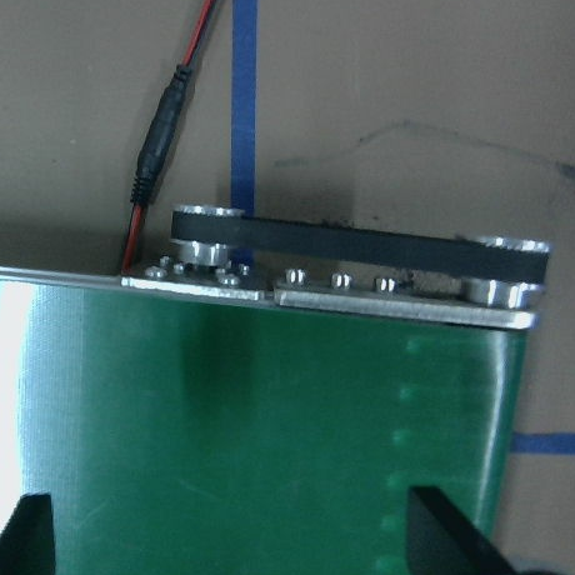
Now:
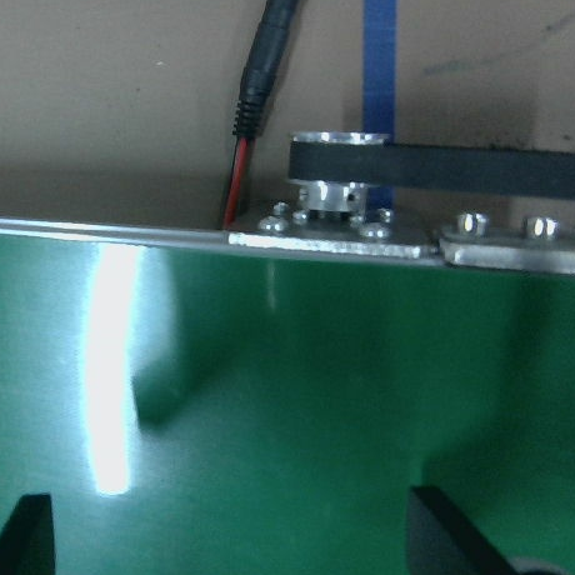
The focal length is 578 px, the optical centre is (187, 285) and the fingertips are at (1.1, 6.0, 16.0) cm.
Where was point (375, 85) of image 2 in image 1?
[240, 171]
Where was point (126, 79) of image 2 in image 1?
[44, 152]
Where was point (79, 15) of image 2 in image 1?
[6, 98]
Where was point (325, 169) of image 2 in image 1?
[198, 233]
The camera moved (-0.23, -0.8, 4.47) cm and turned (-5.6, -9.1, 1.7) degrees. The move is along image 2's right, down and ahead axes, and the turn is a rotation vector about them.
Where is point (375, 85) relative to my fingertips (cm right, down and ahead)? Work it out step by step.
Match in image 1: (240, 171)
Lens distortion: small
Without the rotation = (240, 171) rotated by (5.6, 9.1, -1.7) degrees = (333, 104)
Disparity in x = 333 - 375 = -42 px
Pixels from centre = 333 - 187 = 146 px
Depth = (focal length * move right - pixels from centre * move ahead) / disparity = (578 * (-0.23) - 146 * 4.47) / (-42) = (-132.94 - 652.62) / (-42) = -785.56 / (-42) = 18.7 cm
Right of the camera = (x - centre x) * depth / focal length = (375 - 187) * 18.7 / 578 = 6.1 cm
Down from the camera = (y - centre y) * depth / focal length = (85 - 285) * 18.7 / 578 = -6.5 cm
From the fingertips = (right, down, depth) - fingertips = (6.1, -6.5, 18.7) - (1.1, 6.0, 16.0) = (5.0, -12.5, 2.7) cm
Is that point where the fingertips would close? no
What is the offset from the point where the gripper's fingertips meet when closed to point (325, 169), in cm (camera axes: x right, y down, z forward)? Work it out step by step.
Match in image 1: (198, 233)
Lens distortion: small
Without the rotation = (198, 233) rotated by (5.6, 9.1, -1.7) degrees = (289, 172)
Disparity in x = 289 - 325 = -36 px
Pixels from centre = 289 - 187 = 102 px
Depth = (focal length * move right - pixels from centre * move ahead) / disparity = (578 * (-0.23) - 102 * 4.47) / (-36) = (-132.94 - 455.94) / (-36) = -588.88 / (-36) = 16.4 cm
Right of the camera = (x - centre x) * depth / focal length = (325 - 187) * 16.4 / 578 = 3.9 cm
Down from the camera = (y - centre y) * depth / focal length = (169 - 285) * 16.4 / 578 = -3.3 cm
From the fingertips = (right, down, depth) - fingertips = (3.9, -3.3, 16.4) - (1.1, 6.0, 16.0) = (2.8, -9.3, 0.4) cm
Is that point where the fingertips would close? no
